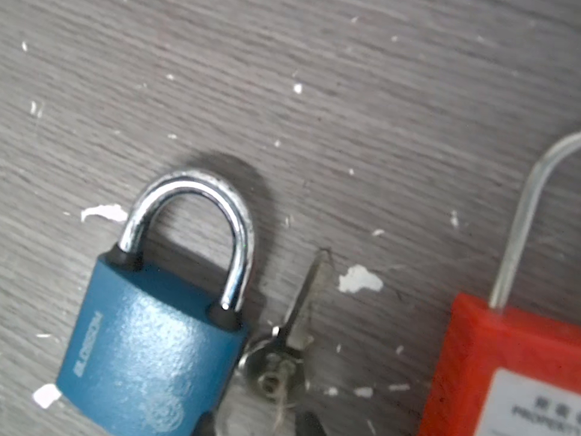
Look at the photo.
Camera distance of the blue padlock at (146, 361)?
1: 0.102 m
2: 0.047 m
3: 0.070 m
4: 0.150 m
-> 1
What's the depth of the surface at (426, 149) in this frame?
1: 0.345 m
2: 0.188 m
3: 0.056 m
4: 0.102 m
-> 4
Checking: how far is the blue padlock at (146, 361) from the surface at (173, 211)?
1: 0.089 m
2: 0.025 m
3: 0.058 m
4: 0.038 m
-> 4
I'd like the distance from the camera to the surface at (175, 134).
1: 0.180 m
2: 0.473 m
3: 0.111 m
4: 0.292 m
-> 3
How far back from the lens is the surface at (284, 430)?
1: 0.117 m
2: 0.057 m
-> 1
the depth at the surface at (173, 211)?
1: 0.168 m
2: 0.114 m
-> 2
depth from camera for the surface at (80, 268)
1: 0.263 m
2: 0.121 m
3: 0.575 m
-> 2
